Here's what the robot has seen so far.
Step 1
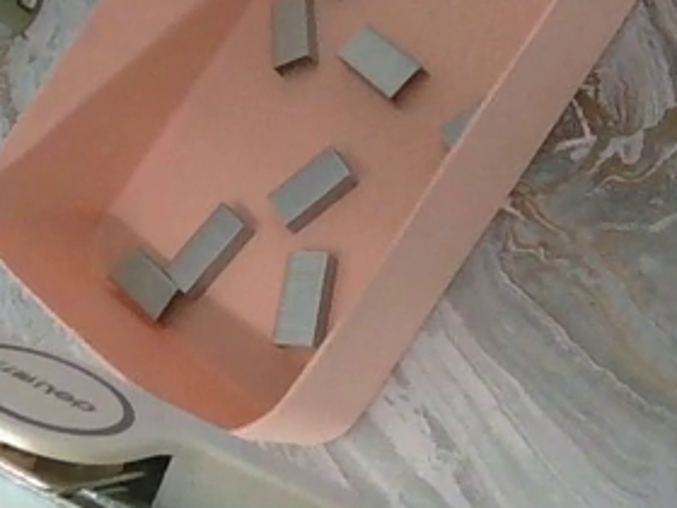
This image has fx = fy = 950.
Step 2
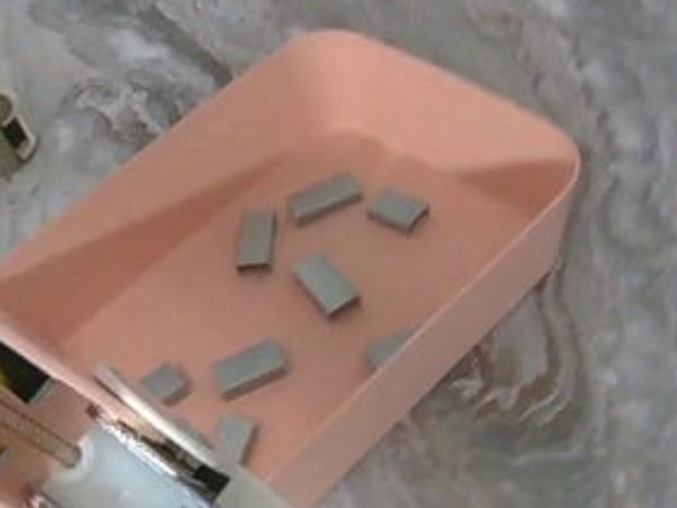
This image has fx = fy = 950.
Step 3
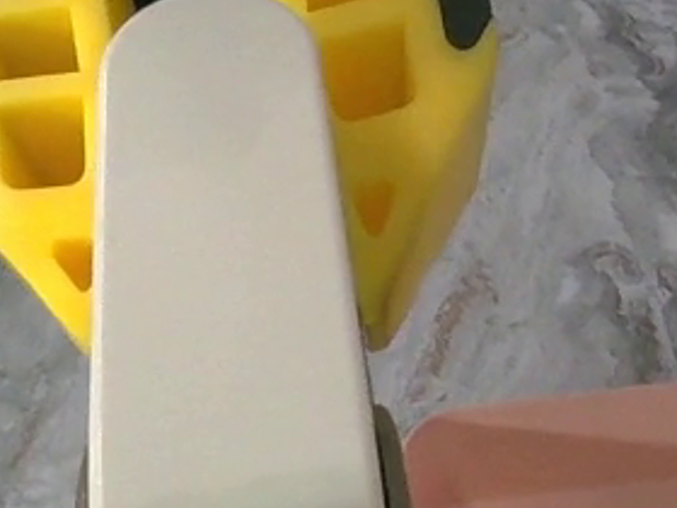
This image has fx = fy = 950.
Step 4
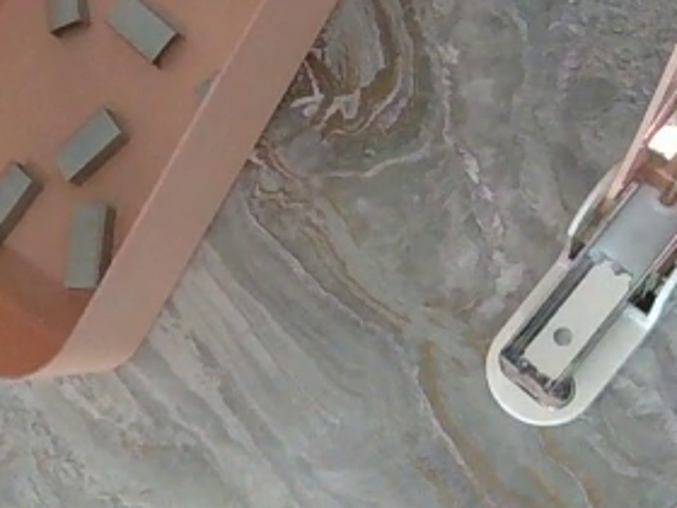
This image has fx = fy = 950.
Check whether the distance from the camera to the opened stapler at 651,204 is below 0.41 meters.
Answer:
yes
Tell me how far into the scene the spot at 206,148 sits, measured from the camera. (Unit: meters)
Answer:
0.246 meters
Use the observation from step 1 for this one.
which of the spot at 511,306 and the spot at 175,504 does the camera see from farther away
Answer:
the spot at 511,306
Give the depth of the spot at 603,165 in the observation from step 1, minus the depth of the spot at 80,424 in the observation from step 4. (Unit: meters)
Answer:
-0.047 meters
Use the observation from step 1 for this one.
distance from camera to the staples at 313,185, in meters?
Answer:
0.260 meters
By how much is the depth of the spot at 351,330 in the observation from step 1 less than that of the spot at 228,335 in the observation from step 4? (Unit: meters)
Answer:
0.067 meters
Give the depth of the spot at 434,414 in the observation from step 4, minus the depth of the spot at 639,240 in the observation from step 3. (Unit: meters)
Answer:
-0.186 meters
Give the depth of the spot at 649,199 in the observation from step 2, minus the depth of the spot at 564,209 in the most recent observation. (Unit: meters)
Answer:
0.093 meters
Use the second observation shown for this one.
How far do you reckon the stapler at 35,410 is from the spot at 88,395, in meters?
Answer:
0.008 meters
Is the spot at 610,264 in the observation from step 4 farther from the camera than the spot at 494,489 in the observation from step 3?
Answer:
no
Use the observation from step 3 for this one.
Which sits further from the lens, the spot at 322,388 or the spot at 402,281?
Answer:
the spot at 402,281
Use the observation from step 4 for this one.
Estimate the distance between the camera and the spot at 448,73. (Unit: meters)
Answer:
0.262 meters
